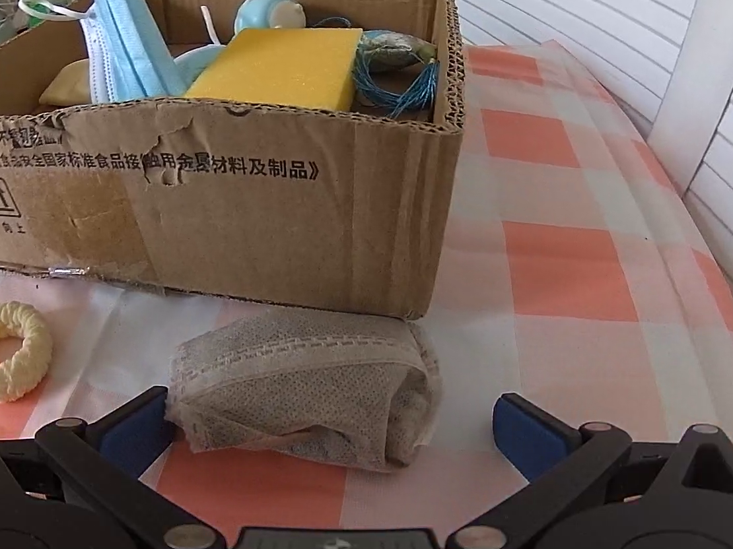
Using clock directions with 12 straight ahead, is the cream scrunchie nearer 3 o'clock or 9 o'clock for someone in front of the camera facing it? 3 o'clock
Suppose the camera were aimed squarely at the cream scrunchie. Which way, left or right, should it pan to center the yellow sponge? right
